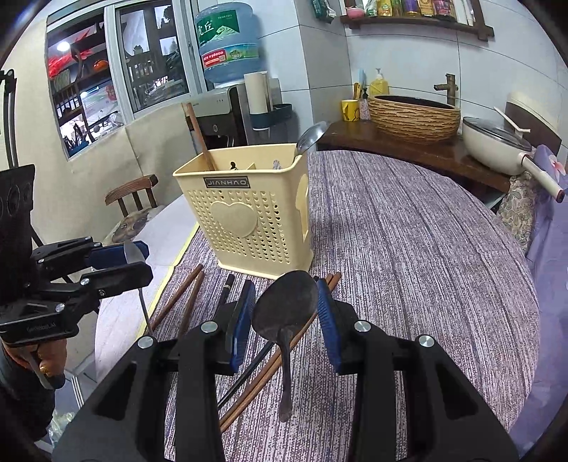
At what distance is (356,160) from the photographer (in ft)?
1.738

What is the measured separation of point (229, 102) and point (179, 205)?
0.461 meters

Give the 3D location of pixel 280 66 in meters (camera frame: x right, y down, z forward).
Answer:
(-0.017, -0.700, 0.748)

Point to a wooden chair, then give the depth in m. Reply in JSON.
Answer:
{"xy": [132, 197], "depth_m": 0.760}

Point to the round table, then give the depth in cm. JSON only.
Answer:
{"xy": [408, 249], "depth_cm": 27.6}

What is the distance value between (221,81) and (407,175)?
31.91 inches

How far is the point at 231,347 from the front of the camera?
2.77 inches

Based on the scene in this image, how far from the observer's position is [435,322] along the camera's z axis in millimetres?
186

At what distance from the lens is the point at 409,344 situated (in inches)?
2.60

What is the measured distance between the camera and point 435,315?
19.2cm

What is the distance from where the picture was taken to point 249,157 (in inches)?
9.67

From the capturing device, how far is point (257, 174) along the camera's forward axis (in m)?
0.179

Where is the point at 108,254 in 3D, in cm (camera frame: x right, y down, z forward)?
(-14.1, 2.0, 13.3)

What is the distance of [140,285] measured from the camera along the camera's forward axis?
0.120m

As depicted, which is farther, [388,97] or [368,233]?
[388,97]

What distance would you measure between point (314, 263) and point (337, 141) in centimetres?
60.8

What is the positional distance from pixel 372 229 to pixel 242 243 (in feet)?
0.648

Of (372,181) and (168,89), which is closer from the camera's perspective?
(372,181)

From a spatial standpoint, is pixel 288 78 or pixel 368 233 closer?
pixel 368 233
